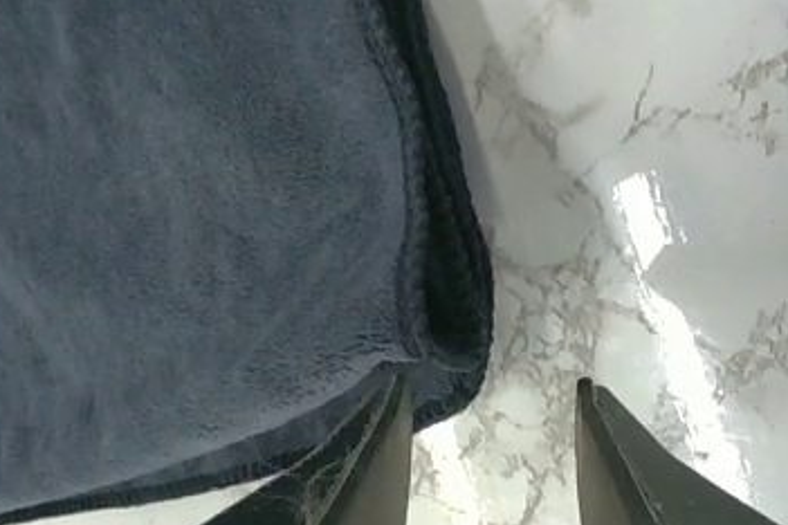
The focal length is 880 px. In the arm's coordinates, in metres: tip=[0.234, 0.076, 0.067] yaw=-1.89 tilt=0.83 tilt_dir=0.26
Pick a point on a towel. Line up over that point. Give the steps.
Towel: at (133, 223)
Going straight down, the gripper lands at: (620, 332)
Offset right in the image ≈ -0.135 m
Offset up in the image ≈ 0.020 m
Image right, in the arm's axes = (cos(yaw), sin(yaw)) = (cos(-1.89), sin(-1.89)) = (-0.314, -0.949)
Image up, in the arm's axes = (-sin(yaw), cos(yaw)) = (0.949, -0.314)
Move = offset right × image right + offset up × image up = -0.135 × (-0.314, -0.949) + 0.020 × (0.949, -0.314) = (0.061, 0.122) m
Goal = tip + move = (0.234, 0.076) + (0.061, 0.122) = (0.295, 0.198) m
Length of the move = √(0.061² + 0.122²) = 0.136 m
Lined up already (within 0.02 m)? 0.136 ≥ 0.02, so no
